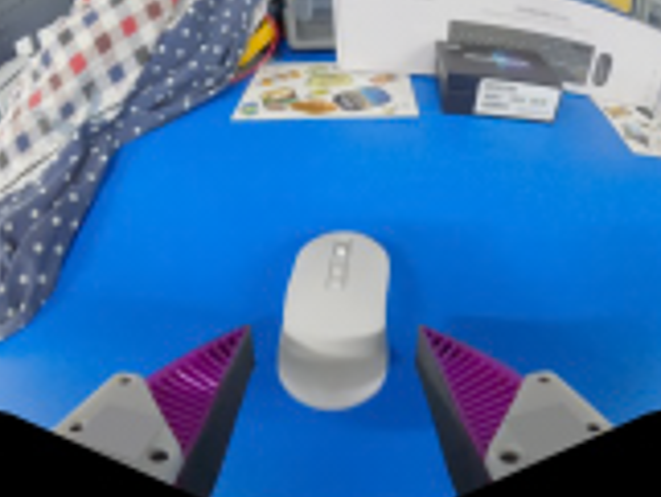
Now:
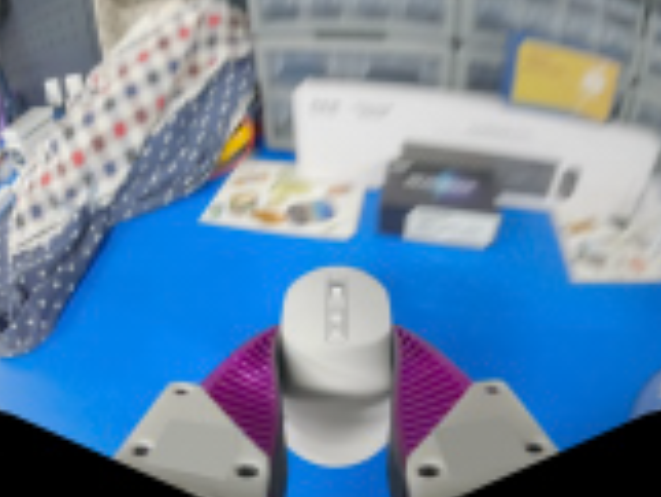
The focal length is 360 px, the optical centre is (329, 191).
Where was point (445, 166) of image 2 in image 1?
[494, 47]
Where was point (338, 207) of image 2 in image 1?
[390, 92]
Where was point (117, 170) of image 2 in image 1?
[124, 75]
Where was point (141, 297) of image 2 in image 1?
[175, 212]
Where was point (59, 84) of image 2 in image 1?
[31, 40]
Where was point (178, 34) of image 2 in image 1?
out of view
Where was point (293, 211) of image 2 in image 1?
[341, 99]
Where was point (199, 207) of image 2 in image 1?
[226, 108]
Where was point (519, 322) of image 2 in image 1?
[604, 187]
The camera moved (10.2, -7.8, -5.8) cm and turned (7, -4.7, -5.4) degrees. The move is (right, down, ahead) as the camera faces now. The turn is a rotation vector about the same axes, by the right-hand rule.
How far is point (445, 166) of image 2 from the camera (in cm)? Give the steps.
In image 1: (494, 47)
Lens distortion: too large to triangulate
Estimated depth ≈ 44.7 cm
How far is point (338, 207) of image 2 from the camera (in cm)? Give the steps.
In image 1: (390, 92)
Lens distortion: small
Corrected for the turn = (390, 92) rotated by (-7, 4.7, 5.4) degrees = (426, 144)
Disparity in x = 426 - 338 = 88 px
Pixels from centre = 426 - 329 = 97 px
Depth = (focal length × move right - pixels from centre × move ahead) / disparity = (360 × 10.2 - 97 × (-5.8)) / 88 = (3672 - (-562.6)) / 88 = 4234.6 / 88 = 48.1 cm
